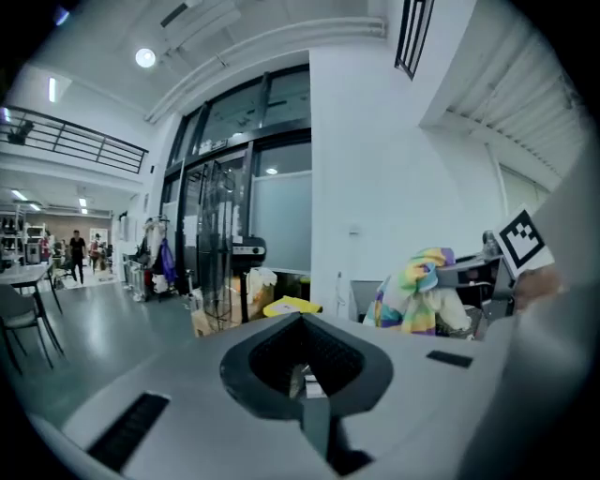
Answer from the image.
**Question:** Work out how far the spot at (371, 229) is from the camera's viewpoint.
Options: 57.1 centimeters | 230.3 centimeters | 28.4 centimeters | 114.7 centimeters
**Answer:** 114.7 centimeters

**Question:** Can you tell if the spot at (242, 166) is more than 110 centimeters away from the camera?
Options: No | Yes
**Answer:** Yes

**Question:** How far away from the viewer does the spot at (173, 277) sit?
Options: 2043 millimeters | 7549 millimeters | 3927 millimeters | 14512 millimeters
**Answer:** 2043 millimeters

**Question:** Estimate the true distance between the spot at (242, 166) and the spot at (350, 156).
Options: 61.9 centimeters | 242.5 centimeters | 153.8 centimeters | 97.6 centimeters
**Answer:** 153.8 centimeters

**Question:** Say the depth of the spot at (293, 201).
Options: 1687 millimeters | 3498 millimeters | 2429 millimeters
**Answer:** 1687 millimeters

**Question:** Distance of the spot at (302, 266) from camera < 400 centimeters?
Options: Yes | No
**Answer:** Yes

